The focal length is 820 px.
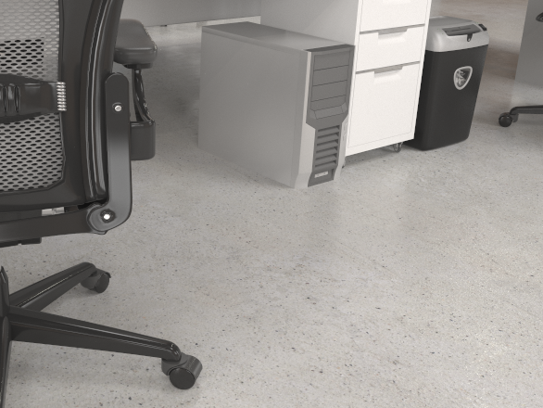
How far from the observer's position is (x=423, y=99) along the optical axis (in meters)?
3.10

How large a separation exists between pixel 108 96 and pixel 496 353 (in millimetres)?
1058

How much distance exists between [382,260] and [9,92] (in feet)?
4.24

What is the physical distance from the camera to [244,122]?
9.29 ft

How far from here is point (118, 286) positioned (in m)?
2.00

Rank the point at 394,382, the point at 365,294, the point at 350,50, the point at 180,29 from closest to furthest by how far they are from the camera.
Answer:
the point at 394,382 → the point at 365,294 → the point at 350,50 → the point at 180,29

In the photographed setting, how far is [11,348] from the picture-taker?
5.59ft

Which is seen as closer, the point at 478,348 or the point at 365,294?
the point at 478,348

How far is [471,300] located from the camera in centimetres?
206

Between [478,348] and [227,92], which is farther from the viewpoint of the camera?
[227,92]

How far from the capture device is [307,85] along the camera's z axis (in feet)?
8.46

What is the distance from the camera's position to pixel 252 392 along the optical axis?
162 centimetres

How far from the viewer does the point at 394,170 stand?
295cm

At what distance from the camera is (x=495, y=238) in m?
2.43

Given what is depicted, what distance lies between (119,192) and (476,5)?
648 centimetres

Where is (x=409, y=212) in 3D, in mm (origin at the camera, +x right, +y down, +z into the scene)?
(422, 27, 2575)

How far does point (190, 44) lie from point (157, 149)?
2.09 metres

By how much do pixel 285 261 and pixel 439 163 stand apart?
107cm

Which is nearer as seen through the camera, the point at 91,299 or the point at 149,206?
the point at 91,299

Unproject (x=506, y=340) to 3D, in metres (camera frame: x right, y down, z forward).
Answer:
(0.52, 0.31, 1.89)

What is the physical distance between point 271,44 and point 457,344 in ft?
4.00

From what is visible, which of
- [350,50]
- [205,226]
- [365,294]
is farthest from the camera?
[350,50]

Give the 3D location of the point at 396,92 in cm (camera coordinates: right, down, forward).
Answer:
(44, -40, 296)
